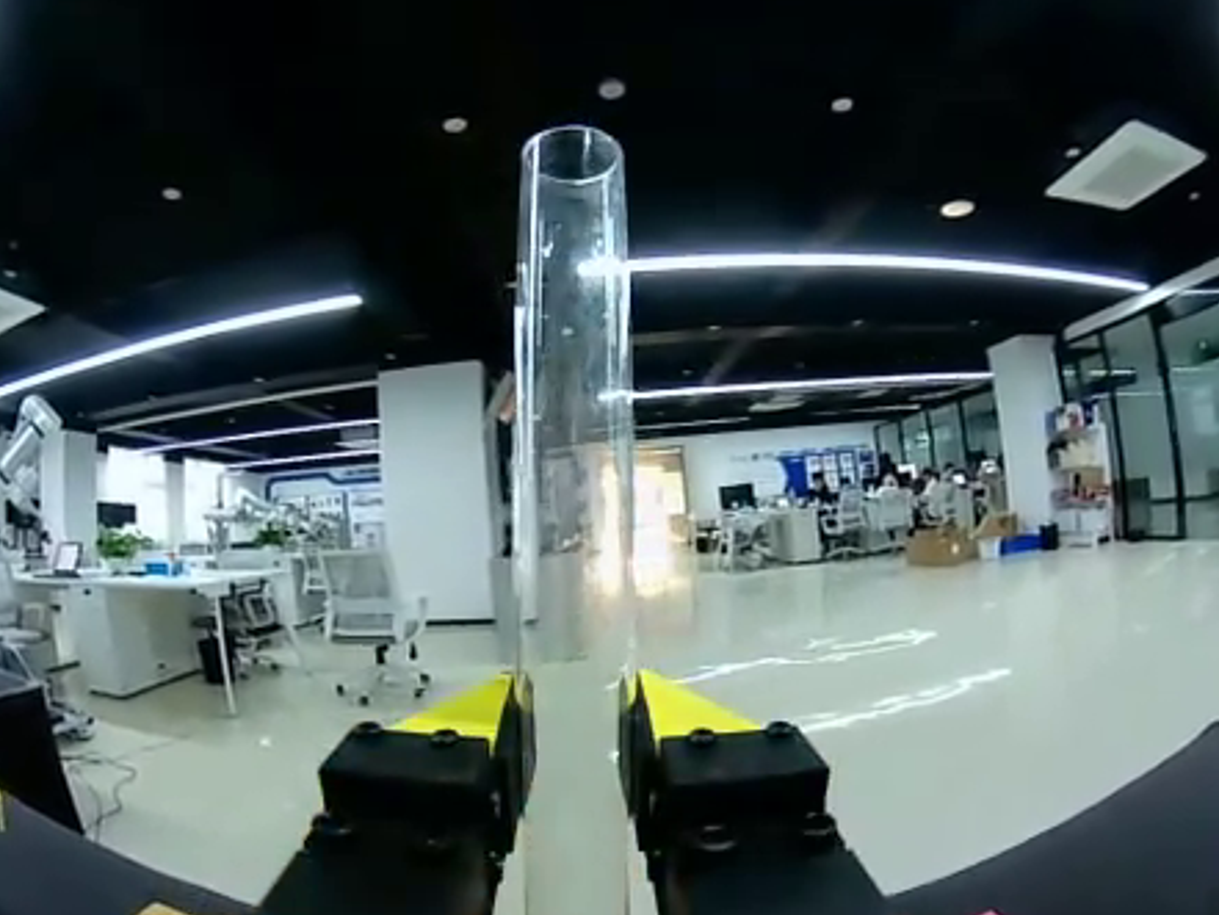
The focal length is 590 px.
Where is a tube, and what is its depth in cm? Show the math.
Location: (576, 360)
Edges: (518, 604), (631, 603)
Size in pixels = √((631 - 518)² + (604 - 603)²) = 113 px
True size ≈ 2.0 cm
Depth = focal length × true size / size in pixels = 590 × 2.0 / 113 = 10.4 cm
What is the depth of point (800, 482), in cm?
564.5
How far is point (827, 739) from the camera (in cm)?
212.8
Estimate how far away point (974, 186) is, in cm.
290.4
